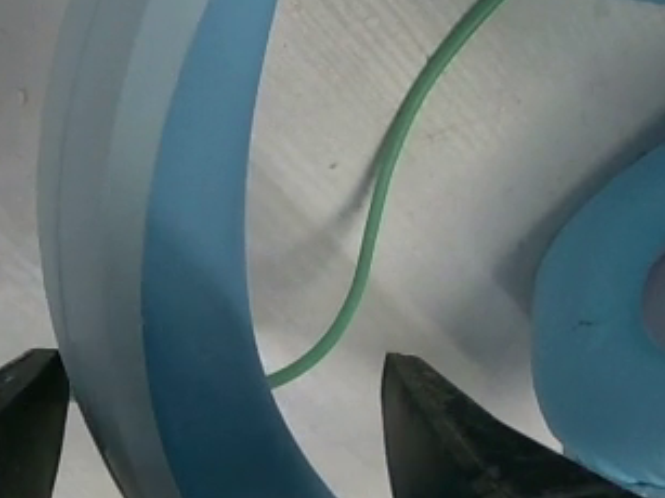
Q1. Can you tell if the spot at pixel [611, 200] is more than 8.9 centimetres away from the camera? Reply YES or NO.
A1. YES

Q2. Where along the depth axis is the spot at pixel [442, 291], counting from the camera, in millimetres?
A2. That's 237 millimetres.

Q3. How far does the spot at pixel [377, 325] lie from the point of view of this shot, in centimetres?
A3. It's 23.6 centimetres away.

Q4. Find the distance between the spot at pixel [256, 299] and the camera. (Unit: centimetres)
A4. The spot at pixel [256, 299] sits about 22.6 centimetres away.

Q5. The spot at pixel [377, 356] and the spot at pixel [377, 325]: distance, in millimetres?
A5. Looks like 9 millimetres.

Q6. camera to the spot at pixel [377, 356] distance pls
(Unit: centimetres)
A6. Looks like 24.0 centimetres.

